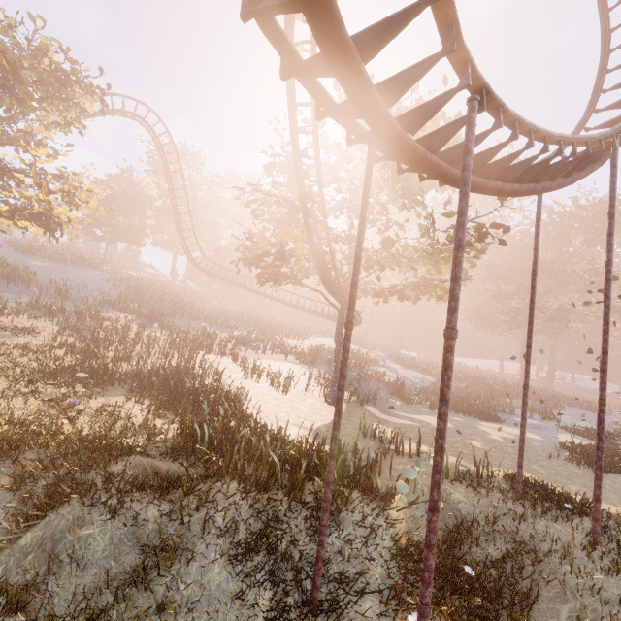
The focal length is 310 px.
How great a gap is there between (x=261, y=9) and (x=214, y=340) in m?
24.0

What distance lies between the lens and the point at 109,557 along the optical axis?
20.2ft

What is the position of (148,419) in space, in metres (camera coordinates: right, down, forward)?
(-6.13, 4.14, 11.79)

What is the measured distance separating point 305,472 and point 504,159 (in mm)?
9107

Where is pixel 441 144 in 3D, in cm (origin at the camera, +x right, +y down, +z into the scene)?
(245, -310, 579)

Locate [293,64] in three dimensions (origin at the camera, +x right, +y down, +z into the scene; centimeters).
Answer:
(-26, -382, 482)

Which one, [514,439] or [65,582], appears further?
[514,439]

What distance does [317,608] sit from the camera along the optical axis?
19.6 feet

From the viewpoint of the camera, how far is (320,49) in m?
3.61

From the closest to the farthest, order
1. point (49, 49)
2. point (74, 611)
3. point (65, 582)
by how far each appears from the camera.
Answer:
point (74, 611)
point (65, 582)
point (49, 49)

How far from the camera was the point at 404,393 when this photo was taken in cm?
2594

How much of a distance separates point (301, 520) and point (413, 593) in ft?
9.22

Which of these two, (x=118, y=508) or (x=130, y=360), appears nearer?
(x=118, y=508)

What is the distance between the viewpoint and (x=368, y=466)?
34.8ft

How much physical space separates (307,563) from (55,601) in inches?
181

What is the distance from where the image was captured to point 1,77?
15391 millimetres

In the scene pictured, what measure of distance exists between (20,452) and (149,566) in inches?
200

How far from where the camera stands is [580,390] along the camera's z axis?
64562 mm

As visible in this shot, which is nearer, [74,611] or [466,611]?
[74,611]

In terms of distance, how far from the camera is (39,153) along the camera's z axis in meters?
20.3

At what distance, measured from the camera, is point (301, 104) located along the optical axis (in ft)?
38.8

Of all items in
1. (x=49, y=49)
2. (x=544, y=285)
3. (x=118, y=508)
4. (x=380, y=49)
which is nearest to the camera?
(x=380, y=49)

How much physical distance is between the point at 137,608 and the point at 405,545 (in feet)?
19.1
